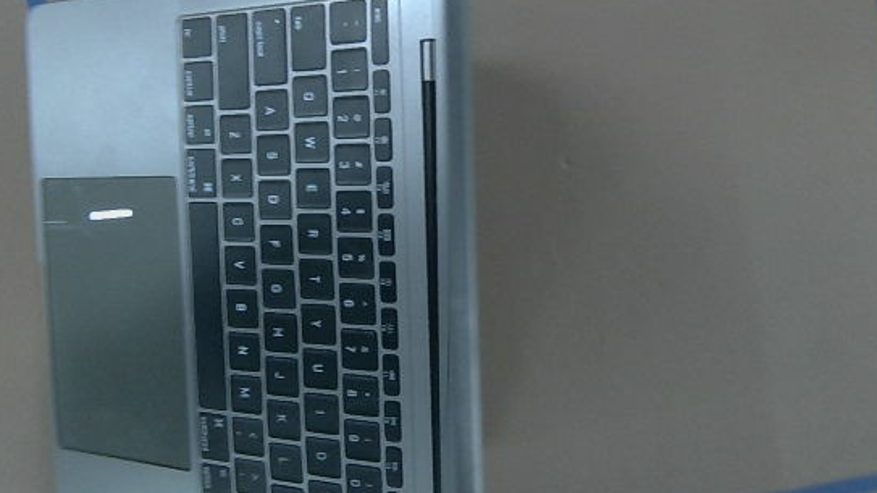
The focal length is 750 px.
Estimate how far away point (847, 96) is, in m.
0.357
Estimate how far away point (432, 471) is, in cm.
26.0
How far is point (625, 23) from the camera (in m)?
0.359
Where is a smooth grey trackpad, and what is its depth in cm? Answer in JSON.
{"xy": [110, 228], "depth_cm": 30.9}
